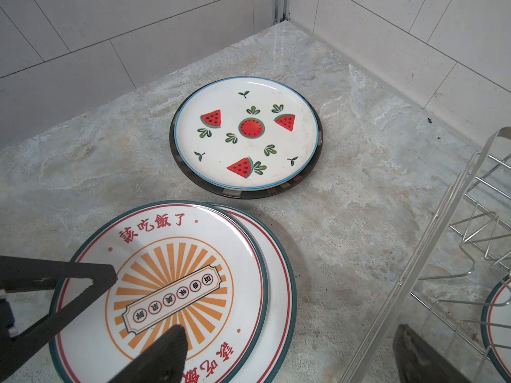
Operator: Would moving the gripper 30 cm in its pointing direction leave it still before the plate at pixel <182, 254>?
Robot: no
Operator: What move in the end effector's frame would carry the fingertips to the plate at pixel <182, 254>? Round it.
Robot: 11 cm left / 6 cm down / 13 cm forward
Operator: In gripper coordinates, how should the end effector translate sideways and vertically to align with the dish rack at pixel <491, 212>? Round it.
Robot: 31 cm right / 6 cm down
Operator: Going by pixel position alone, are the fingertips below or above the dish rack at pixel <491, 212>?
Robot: below
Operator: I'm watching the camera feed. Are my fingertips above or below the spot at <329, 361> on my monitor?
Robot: above
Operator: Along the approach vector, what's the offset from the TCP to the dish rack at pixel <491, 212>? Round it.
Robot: around 22 cm
